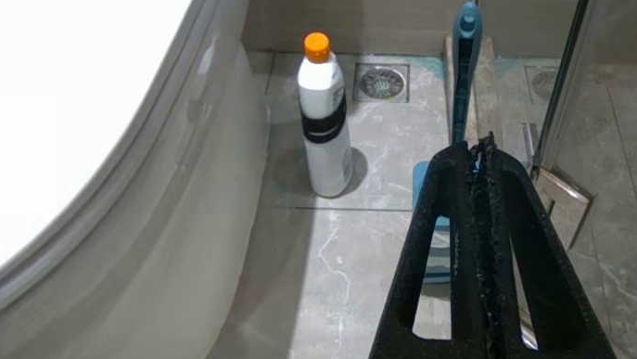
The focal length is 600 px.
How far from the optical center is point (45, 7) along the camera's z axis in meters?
0.541

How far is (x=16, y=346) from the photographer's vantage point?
0.403 metres

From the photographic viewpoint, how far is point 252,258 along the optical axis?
792mm

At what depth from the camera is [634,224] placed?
44.6cm

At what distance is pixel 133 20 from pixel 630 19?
1.247 feet

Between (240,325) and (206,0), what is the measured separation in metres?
0.384

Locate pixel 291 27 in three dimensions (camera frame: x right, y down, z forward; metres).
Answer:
(-0.039, -0.240, 0.975)

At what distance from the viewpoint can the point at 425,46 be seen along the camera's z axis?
967 millimetres

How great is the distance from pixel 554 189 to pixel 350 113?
473mm

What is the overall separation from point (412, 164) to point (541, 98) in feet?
1.134

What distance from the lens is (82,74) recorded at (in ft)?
1.582

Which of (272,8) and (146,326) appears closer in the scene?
(146,326)

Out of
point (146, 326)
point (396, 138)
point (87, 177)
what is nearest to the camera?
point (87, 177)

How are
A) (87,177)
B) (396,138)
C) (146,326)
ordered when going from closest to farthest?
(87,177) → (146,326) → (396,138)

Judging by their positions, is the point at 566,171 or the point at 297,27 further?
the point at 297,27

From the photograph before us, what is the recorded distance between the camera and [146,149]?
0.449m

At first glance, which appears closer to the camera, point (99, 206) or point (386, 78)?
point (99, 206)

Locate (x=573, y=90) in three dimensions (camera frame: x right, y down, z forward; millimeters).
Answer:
(190, -67, 425)

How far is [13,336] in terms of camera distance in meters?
0.398

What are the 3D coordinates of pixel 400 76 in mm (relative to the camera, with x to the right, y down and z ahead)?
(133, -165, 960)

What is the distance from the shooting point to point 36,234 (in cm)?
38.9

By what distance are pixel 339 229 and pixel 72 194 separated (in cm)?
44.7
